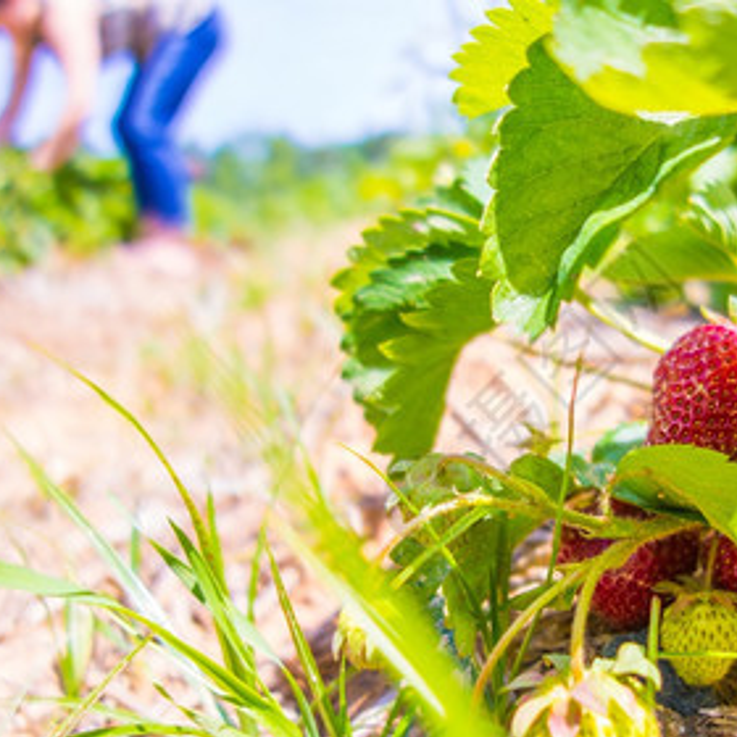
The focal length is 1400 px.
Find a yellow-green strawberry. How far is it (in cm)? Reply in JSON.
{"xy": [701, 635], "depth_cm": 28.1}
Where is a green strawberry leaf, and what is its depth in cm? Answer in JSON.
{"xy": [572, 185], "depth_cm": 28.2}
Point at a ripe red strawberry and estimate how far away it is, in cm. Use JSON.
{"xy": [730, 398], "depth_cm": 28.3}
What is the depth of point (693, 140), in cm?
28.7
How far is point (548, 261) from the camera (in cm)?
28.0
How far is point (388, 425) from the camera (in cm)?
35.3
